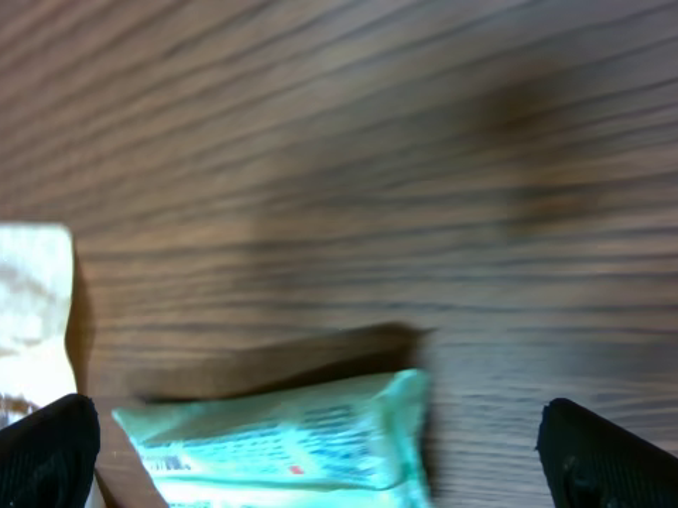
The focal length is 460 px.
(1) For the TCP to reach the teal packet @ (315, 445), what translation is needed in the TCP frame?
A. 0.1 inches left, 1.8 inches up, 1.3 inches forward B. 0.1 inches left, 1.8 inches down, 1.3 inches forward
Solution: B.
